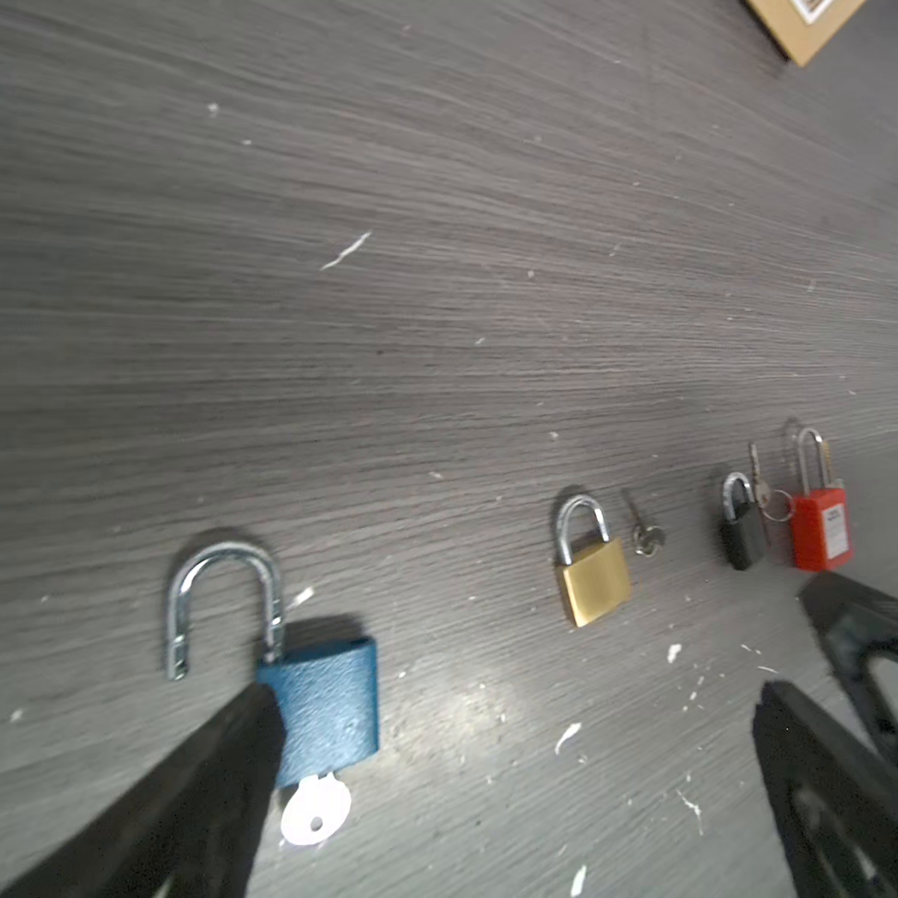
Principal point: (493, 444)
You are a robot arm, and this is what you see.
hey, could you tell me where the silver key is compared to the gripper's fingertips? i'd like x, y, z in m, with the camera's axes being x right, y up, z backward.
(-0.064, -0.064, -0.068)
